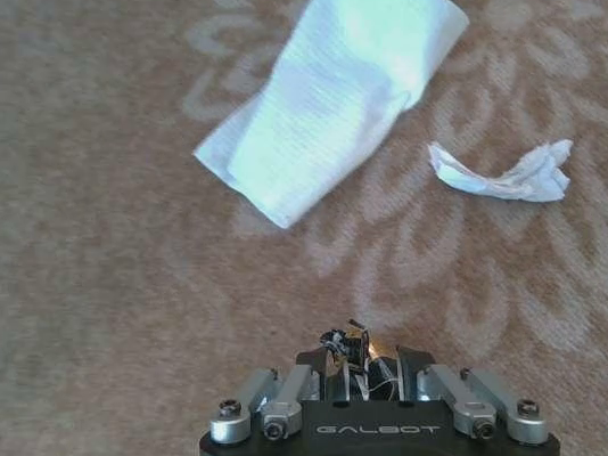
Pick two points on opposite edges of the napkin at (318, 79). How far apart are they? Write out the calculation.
True span ≈ 8.3 cm
Edges: (281, 52), (389, 130)
Span in pixels = √((389 − 281)² + (130 − 52)²) = 133 px
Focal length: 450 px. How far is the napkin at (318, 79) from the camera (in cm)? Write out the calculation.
Distance from the camera = focal length × true span / span in pixels = 450 × 8.3 / 133 = 28.1 cm
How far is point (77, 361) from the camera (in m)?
0.264
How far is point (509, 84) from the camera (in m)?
0.282
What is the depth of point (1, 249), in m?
0.290
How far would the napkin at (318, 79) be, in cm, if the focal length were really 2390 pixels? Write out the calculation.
Distance from the camera = focal length × true span / span in pixels = 2390 × 8.3 / 133 = 149.2 cm
